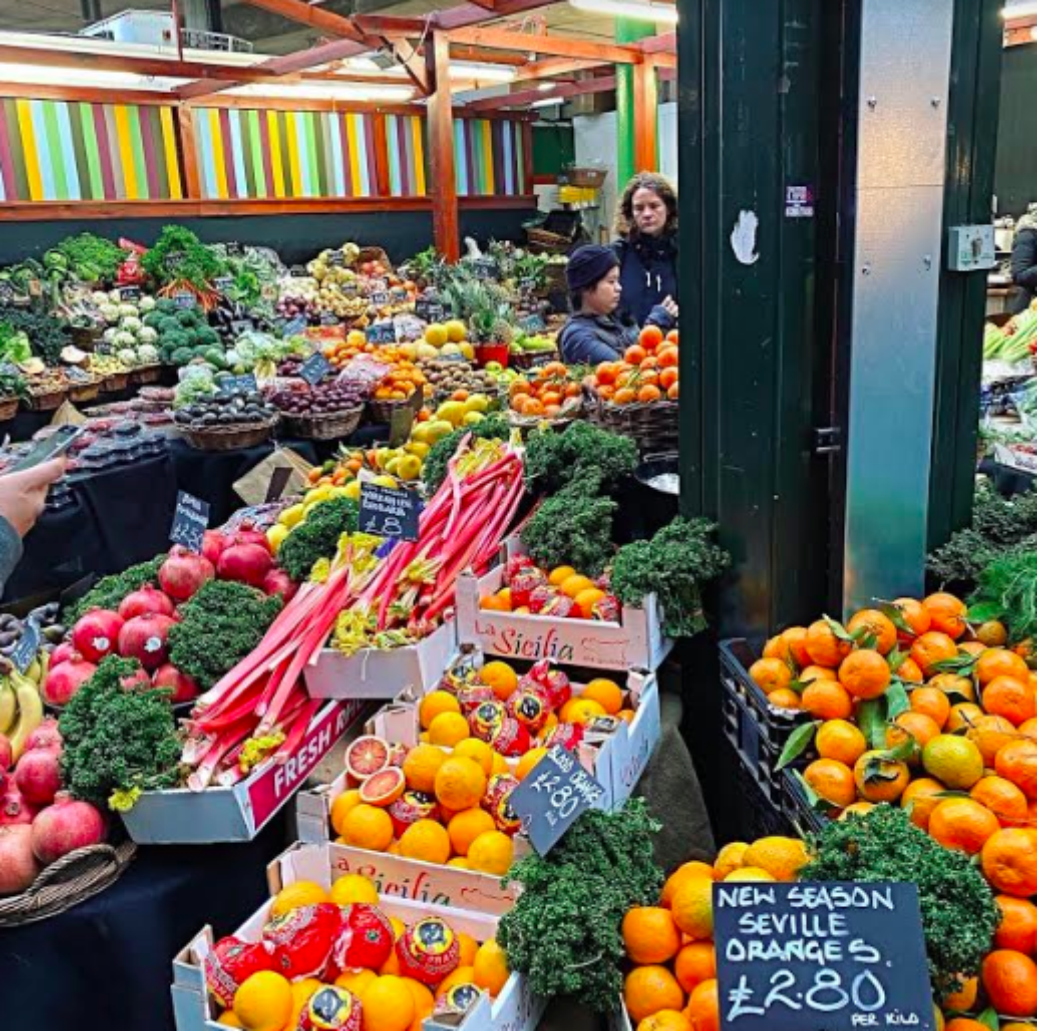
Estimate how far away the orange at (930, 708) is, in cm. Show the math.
Edges: (911, 692), (949, 718)
Actual size ~ 7.7 cm
Apparent size = sqrt((949 - 911)**2 + (718 - 692)**2) = 46 px
Focal length ~ 1040 px
Depth = focal length * actual size / apparent size = 1040 * 7.7 / 46 = 174.1 cm
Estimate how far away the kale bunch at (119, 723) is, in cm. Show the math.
Edges: (111, 656), (111, 809)
Actual size ~ 28.2 cm
Apparent size = 809 - 656 = 153 px
Depth = focal length * actual size / apparent size = 1040 * 28.2 / 153 = 191.7 cm
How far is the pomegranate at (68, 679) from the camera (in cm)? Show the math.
Edges: (85, 660), (45, 703)
Actual size ~ 13.0 cm
Apparent size = sqrt((85 - 45)**2 + (703 - 660)**2) = 59 px
Depth = focal length * actual size / apparent size = 1040 * 13.0 / 59 = 229.2 cm
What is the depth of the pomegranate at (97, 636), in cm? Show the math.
Edges: (95, 608), (95, 664)
Actual size ~ 12.8 cm
Apparent size = 664 - 608 = 56 px
Depth = focal length * actual size / apparent size = 1040 * 12.8 / 56 = 237.7 cm
